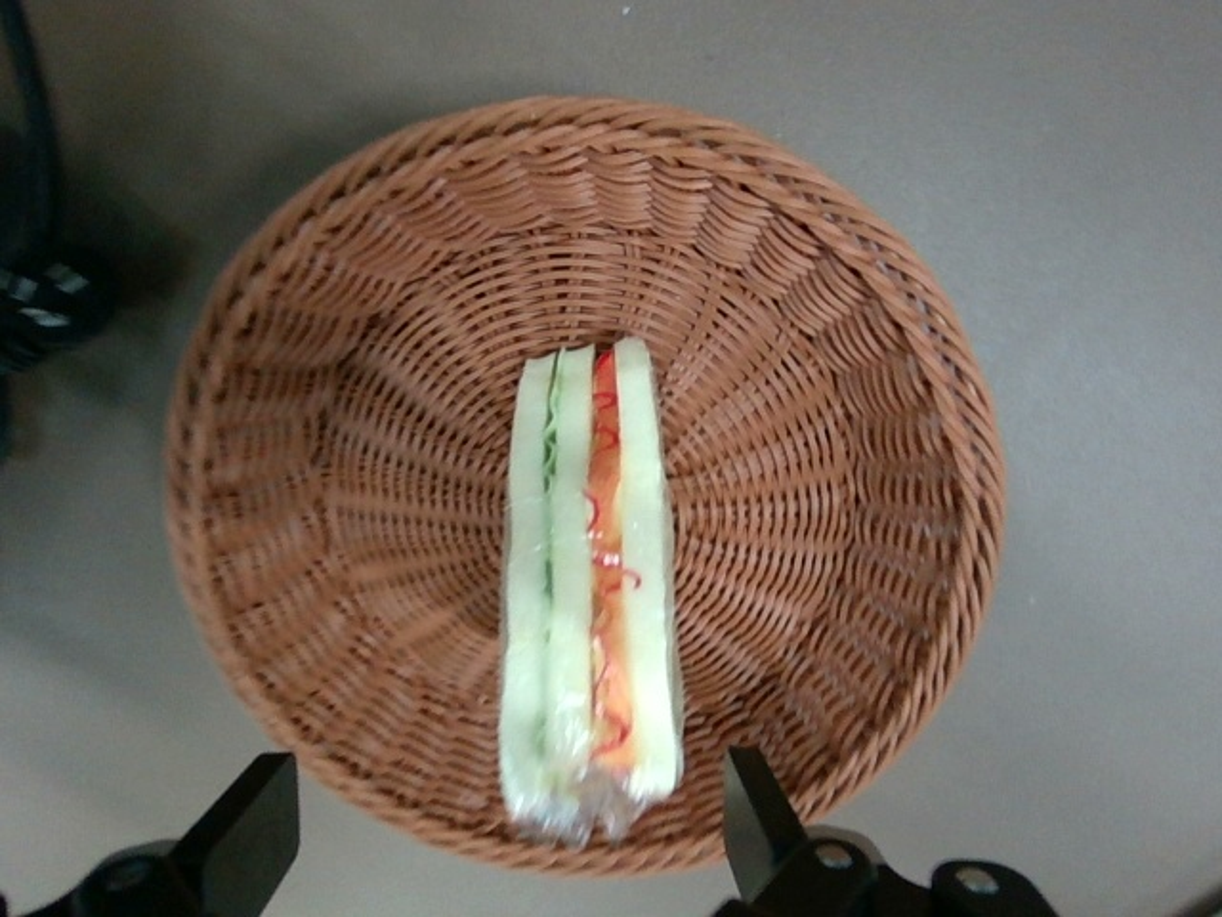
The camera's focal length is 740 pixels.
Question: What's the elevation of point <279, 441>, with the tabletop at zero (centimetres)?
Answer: 3.0 cm.

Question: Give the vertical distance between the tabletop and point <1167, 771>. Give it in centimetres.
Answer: 0.0 cm.

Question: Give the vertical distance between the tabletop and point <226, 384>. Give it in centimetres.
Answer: 5.0 cm.

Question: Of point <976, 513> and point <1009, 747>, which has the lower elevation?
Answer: Point <1009, 747>.

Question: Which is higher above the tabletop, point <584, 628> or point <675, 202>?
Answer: Point <584, 628>.

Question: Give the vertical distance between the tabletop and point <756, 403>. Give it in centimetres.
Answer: 1.7 cm.

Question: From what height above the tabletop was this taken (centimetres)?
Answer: 29.1 cm.

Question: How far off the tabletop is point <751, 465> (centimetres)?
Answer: 1.7 cm.

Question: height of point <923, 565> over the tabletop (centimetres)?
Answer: 4.1 cm.

